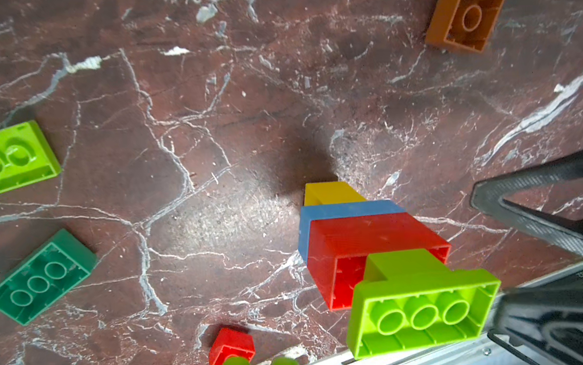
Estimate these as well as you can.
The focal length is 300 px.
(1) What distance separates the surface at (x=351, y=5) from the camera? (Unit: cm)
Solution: 20.9
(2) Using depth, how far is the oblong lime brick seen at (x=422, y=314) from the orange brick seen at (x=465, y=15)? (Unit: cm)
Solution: 18.3
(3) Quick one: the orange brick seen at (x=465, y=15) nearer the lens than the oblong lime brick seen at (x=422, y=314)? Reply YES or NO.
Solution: NO
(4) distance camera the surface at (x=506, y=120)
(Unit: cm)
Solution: 27.3
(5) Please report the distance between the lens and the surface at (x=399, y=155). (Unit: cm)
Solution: 25.5
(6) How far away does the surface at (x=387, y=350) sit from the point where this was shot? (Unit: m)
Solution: 0.131
